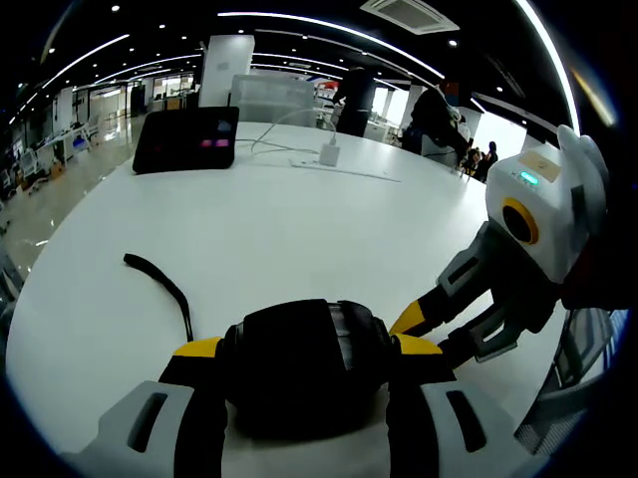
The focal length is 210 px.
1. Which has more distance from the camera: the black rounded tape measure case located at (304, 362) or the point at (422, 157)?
The point at (422, 157)
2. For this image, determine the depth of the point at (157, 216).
23.8 cm
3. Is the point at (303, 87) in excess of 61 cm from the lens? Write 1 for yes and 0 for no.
1
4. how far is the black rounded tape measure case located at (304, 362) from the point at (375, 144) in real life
110.9 cm
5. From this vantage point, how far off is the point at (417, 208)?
42.7 cm
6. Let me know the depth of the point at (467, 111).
392.6 cm
